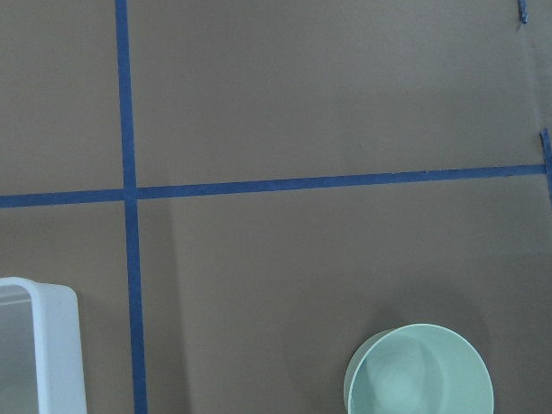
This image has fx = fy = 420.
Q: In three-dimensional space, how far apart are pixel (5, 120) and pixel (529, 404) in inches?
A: Between pixel (5, 120) and pixel (529, 404), the distance is 20.3 inches.
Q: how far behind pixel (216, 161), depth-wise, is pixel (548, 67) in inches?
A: Measured from the camera, pixel (548, 67) sits behind pixel (216, 161) by 2.8 inches.
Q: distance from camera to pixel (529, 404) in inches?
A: The depth at pixel (529, 404) is 15.0 inches.
